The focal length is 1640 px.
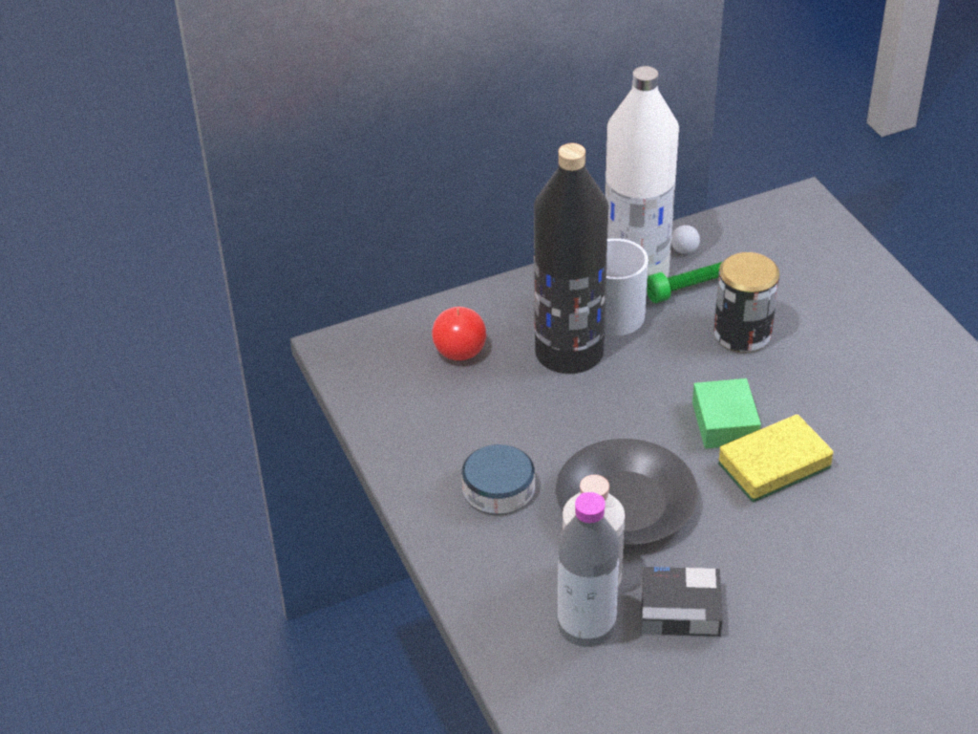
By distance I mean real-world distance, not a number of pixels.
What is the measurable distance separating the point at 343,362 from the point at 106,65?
8.124 ft

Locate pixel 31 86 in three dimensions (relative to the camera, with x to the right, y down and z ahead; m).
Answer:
(-1.176, -0.722, 4.226)

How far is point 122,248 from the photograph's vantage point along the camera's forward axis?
3741 millimetres

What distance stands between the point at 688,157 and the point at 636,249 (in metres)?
0.587

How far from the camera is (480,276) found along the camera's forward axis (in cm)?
261.1

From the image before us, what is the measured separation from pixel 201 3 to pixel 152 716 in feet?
4.272

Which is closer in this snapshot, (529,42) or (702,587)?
(702,587)

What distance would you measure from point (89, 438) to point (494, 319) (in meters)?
1.437

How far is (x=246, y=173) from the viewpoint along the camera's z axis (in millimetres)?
2295

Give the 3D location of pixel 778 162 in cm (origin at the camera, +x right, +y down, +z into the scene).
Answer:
(69.1, -48.6, 391.4)

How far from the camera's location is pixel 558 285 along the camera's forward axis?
196.2 centimetres

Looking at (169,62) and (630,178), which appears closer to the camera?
(630,178)

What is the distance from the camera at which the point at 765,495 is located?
189.9 centimetres

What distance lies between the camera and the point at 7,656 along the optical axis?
2.918 metres

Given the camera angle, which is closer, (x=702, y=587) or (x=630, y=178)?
(x=702, y=587)

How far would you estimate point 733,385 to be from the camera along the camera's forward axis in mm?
1989

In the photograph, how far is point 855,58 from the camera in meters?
4.227
